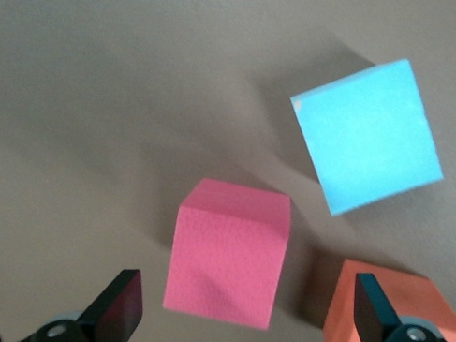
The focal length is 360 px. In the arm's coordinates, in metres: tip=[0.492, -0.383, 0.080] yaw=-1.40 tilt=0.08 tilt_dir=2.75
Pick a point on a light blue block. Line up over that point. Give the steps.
Light blue block: at (363, 123)
Going straight down, the gripper lands at: (252, 269)
Gap right in the picture ≈ 0.056 m
Gap up in the picture ≈ 0.073 m
Picture right, in the arm's axes = (cos(yaw), sin(yaw)) = (cos(-1.40), sin(-1.40)) = (0.170, -0.985)
Picture up, in the arm's axes = (-sin(yaw), cos(yaw)) = (0.985, 0.170)
Move = gap right · picture right + gap up · picture up = 0.056 · (0.170, -0.985) + 0.073 · (0.985, 0.170) = (0.081, -0.043) m
Target = tip + move = (0.492, -0.383) + (0.081, -0.043) = (0.573, -0.426) m
Length of the move = √(0.081² + (-0.043)²) = 0.092 m
Lined up before moving (within 0.02 m)? 0.092 ≥ 0.02, so no
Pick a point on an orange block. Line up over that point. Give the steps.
Orange block: at (413, 294)
Going straight down, the gripper lands at: (252, 269)
Gap right in the picture ≈ 0.096 m
Gap up in the picture ≈ -0.037 m
Picture right, in the arm's axes = (cos(yaw), sin(yaw)) = (cos(-1.40), sin(-1.40)) = (0.170, -0.985)
Picture up, in the arm's axes = (-sin(yaw), cos(yaw)) = (0.985, 0.170)
Move = gap right · picture right + gap up · picture up = 0.096 · (0.170, -0.985) + (-0.037) · (0.985, 0.170) = (-0.020, -0.101) m
Target = tip + move = (0.492, -0.383) + (-0.020, -0.101) = (0.472, -0.484) m
Length of the move = √((-0.020)² + (-0.101)²) = 0.103 m
Lined up before moving (within 0.02 m)? 0.103 ≥ 0.02, so no
